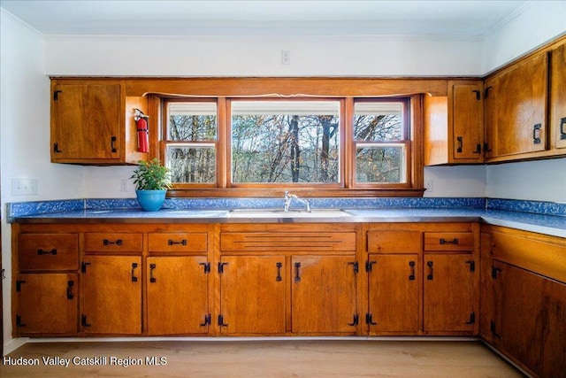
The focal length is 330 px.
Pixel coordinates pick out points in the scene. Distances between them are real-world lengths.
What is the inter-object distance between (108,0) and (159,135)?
110cm

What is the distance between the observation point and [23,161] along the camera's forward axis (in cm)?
241

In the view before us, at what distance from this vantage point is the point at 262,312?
7.61ft

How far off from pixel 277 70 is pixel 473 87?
1.61 m

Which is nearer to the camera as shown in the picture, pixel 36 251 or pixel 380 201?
pixel 36 251

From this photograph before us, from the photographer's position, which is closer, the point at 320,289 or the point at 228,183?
the point at 320,289

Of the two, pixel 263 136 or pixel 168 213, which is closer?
pixel 168 213

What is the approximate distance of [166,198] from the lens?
293cm

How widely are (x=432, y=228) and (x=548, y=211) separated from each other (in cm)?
85

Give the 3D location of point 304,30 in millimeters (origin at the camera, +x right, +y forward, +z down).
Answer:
(170, 2566, -1242)

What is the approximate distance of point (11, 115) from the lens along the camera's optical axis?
2.32 m

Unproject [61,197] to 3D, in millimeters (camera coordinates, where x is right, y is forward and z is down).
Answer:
(-1862, 2748, 74)

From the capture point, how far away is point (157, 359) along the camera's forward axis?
7.19 ft

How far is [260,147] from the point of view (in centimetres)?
301

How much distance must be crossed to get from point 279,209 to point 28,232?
6.14 ft

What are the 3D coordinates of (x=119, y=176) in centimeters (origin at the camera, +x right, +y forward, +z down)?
(-147, 296, -11)

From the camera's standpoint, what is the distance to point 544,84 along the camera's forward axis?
2.07 metres

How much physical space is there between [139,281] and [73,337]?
66cm

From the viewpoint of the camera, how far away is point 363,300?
2334 mm

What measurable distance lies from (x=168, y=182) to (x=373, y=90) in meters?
1.88

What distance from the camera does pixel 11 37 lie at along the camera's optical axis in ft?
7.64
